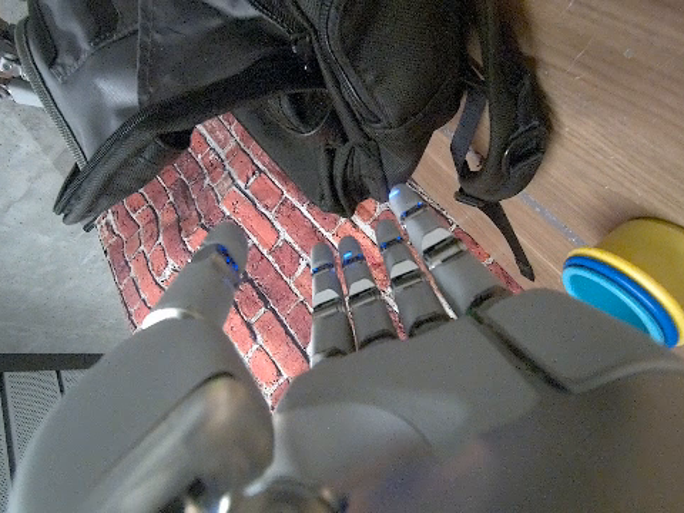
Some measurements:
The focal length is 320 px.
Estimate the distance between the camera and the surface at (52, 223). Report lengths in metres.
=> 1.04
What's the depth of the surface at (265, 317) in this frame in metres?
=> 0.76
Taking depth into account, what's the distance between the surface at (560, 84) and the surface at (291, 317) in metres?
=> 0.62
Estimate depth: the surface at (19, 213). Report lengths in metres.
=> 0.96
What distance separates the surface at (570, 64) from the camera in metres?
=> 0.21
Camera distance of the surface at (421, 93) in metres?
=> 0.19
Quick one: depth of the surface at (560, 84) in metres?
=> 0.23
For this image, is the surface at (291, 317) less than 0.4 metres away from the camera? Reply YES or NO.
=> NO
